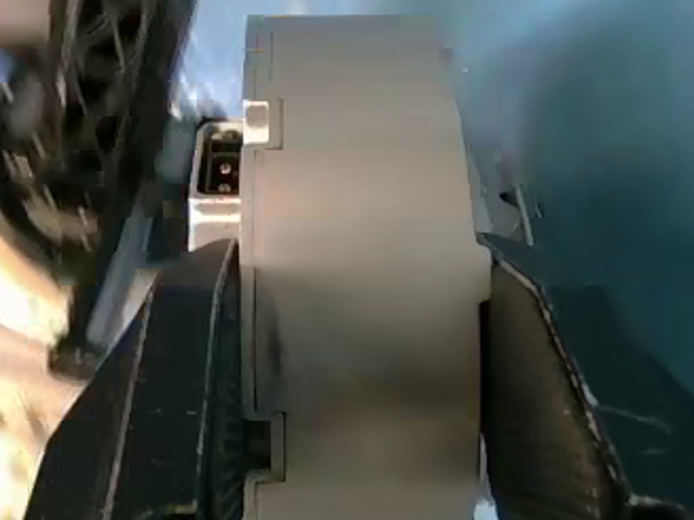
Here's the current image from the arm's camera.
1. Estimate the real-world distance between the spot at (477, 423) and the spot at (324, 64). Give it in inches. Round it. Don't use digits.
two inches
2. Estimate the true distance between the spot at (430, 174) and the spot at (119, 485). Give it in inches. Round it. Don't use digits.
two inches
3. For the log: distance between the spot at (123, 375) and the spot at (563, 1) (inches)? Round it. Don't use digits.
five inches
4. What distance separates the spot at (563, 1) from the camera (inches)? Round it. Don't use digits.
six inches
